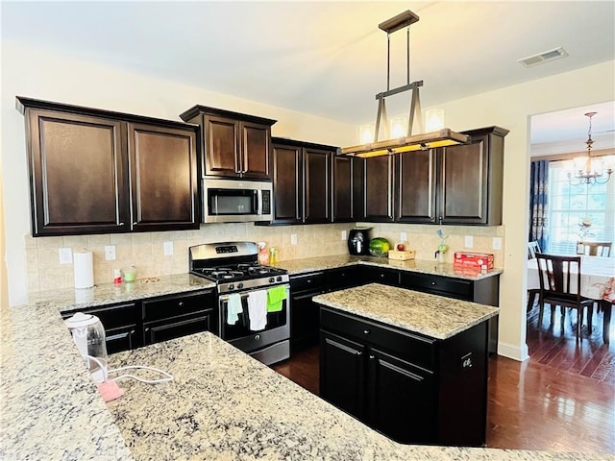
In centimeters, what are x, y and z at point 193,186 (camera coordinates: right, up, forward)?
(-102, 39, 317)

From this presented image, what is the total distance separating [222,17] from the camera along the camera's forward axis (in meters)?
2.24

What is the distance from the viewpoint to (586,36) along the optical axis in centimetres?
252

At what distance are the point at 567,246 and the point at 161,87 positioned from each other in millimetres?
7273

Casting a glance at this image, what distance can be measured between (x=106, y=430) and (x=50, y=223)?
2.26 metres

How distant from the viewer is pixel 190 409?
113 cm

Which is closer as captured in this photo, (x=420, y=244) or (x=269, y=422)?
(x=269, y=422)

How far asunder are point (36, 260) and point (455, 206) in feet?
12.6

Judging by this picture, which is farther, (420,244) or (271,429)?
(420,244)

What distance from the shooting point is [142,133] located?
2.89m

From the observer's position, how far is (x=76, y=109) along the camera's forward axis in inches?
101

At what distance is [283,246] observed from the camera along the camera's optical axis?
170 inches

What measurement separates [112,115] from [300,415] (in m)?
2.65

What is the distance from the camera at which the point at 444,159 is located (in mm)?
3820

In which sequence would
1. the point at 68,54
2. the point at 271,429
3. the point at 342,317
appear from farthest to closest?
the point at 68,54, the point at 342,317, the point at 271,429

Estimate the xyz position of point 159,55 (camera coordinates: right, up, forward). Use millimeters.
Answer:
(-1161, 1372, 2777)

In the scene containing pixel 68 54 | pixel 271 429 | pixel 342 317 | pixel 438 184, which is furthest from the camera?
pixel 438 184

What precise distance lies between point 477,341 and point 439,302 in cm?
34

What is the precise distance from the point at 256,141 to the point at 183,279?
149 centimetres

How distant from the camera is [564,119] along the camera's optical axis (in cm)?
494

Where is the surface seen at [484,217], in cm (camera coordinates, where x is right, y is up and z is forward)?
(178, 13, 356)

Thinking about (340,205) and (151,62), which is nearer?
(151,62)

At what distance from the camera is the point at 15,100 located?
2623mm
